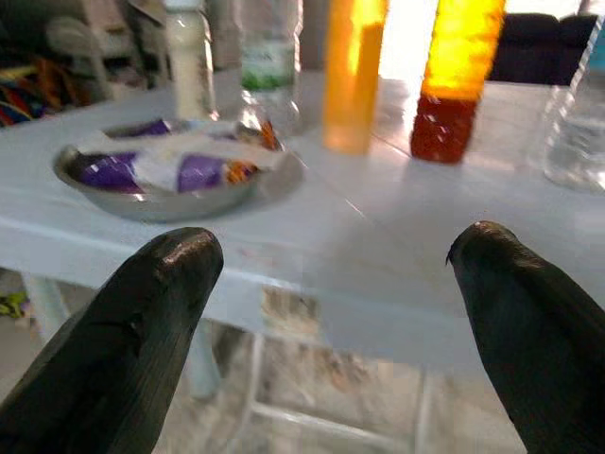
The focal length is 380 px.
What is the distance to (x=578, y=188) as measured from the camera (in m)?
0.322

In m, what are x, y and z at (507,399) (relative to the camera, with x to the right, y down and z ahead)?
(0.041, 0.035, 0.077)

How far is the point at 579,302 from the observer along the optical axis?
65mm

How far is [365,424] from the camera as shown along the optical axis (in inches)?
34.46

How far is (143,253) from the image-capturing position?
78 mm

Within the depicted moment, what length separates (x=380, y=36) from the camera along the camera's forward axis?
0.329 meters

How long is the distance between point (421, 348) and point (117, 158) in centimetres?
23.2

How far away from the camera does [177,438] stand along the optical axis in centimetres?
84.3

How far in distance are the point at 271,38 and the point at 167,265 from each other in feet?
1.104

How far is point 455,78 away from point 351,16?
10.4 cm

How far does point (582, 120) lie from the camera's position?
317 millimetres

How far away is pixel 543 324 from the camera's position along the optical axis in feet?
0.218

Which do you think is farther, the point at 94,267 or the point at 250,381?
the point at 250,381

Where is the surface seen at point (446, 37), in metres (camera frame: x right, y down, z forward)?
(0.121, -0.158, 0.320)

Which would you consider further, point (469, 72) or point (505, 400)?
point (469, 72)

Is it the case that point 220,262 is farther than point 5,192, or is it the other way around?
point 5,192

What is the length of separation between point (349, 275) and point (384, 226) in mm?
62

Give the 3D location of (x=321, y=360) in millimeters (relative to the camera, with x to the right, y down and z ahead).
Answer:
(49, 358, 1012)

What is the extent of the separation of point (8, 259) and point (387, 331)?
0.804ft

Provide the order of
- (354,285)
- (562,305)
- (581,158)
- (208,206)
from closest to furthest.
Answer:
(562,305), (354,285), (208,206), (581,158)

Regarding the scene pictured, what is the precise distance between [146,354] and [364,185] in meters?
0.269

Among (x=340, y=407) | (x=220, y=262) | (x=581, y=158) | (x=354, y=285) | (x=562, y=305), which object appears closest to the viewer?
(x=562, y=305)

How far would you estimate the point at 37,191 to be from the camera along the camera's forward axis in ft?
0.919
